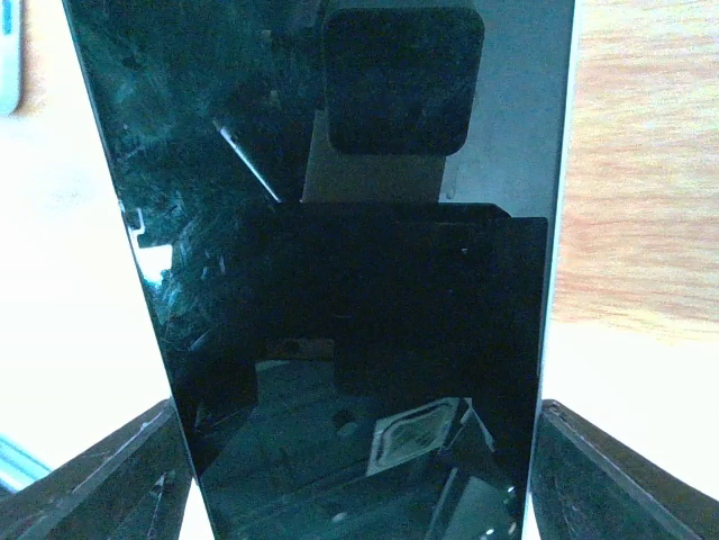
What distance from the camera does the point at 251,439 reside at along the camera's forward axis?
8.7 cm

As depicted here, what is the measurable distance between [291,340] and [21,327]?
311 mm

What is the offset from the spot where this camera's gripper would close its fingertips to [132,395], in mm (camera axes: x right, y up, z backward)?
(-129, -40, -156)

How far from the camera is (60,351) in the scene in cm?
28.1

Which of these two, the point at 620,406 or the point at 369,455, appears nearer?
the point at 369,455

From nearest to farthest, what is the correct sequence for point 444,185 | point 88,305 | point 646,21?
point 444,185
point 646,21
point 88,305

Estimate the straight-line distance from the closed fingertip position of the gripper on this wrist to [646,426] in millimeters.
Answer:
97

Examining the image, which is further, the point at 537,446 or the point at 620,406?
the point at 620,406

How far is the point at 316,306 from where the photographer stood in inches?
3.08

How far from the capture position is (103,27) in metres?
0.061

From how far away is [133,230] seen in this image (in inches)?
2.83

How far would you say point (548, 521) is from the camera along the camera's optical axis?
77mm

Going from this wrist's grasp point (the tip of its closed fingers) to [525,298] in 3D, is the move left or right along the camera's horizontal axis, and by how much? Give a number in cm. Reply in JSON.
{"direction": "right", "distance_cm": 2.9}

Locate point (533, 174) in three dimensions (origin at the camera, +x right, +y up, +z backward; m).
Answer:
(0.028, 0.014, -0.070)

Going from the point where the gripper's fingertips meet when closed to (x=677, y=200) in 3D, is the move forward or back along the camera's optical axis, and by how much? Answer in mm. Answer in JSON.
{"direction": "forward", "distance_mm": 28}

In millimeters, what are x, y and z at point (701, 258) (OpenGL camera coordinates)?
(97, 2, -122)

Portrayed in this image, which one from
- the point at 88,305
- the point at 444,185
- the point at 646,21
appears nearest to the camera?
the point at 444,185

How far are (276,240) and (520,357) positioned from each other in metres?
0.048

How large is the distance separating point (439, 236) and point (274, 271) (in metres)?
0.029

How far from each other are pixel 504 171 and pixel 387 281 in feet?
0.086

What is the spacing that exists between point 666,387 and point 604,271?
0.038 metres

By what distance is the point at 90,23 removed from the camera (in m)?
0.061

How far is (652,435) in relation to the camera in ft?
0.437

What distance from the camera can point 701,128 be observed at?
0.119m

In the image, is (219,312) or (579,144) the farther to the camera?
(579,144)

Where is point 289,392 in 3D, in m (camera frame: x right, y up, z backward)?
(-0.013, -0.024, -0.084)
